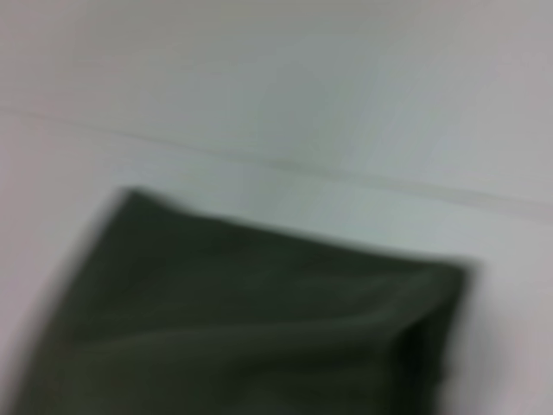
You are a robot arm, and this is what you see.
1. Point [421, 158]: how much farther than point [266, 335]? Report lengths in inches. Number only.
2.6
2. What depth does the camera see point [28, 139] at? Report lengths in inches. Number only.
18.5
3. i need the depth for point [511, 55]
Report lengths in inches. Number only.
16.9
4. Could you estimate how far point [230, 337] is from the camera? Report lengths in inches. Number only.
12.3
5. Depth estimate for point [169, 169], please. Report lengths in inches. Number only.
16.3
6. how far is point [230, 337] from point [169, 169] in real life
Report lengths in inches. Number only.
6.3
